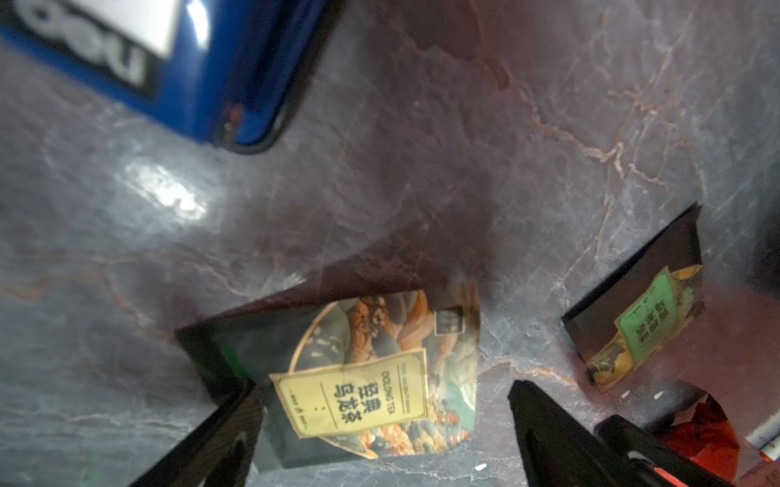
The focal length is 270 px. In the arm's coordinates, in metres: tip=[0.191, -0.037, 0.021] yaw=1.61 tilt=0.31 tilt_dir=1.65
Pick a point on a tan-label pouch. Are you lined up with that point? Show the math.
Tan-label pouch: pixel (350, 375)
Spot straight below the gripper: (383, 384)
Error right in the picture ≈ -0.012 m
Error up in the picture ≈ 0.007 m
Picture right, in the arm's axes = (cos(yaw), sin(yaw)) = (cos(1.61), sin(1.61)) = (-0.039, 0.999)
Picture up, in the arm's axes = (-sin(yaw), cos(yaw)) = (-0.999, -0.039)
Move = error right * picture right + error up * picture up = -0.012 * (-0.039, 0.999) + 0.007 * (-0.999, -0.039) = (-0.007, -0.012) m
Goal = tip + move = (0.191, -0.037) + (-0.007, -0.012) = (0.184, -0.049) m
Distance to move = sqrt((-0.007)^2 + (-0.012)^2) = 0.014 m
Lined up (within 0.02 m)? 0.014 < 0.02, so yes
